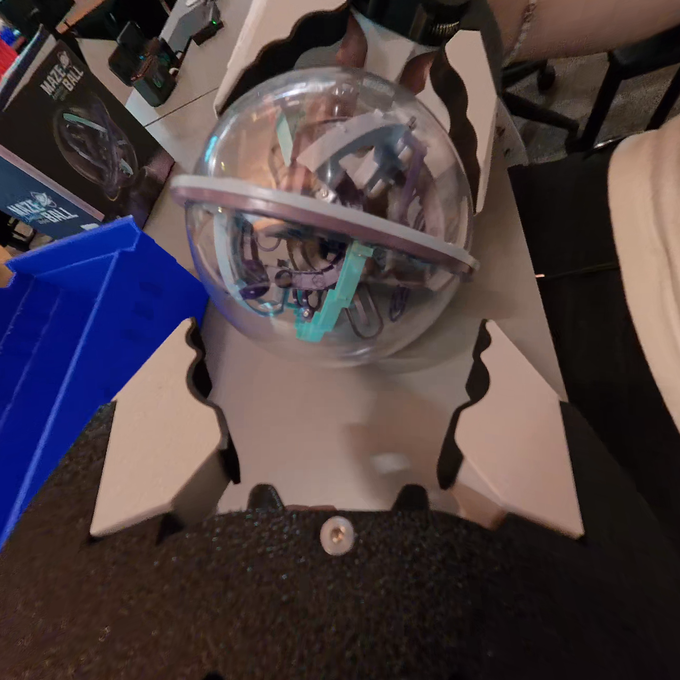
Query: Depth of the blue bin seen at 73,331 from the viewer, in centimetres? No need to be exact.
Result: About 36 centimetres.
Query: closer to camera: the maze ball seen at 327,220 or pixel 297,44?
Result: The maze ball seen at 327,220.
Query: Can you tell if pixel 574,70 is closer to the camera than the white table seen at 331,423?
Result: No.
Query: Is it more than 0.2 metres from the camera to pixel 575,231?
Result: Yes.
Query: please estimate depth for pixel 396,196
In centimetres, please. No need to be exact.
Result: About 11 centimetres.
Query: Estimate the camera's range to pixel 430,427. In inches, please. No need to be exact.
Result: About 8 inches.
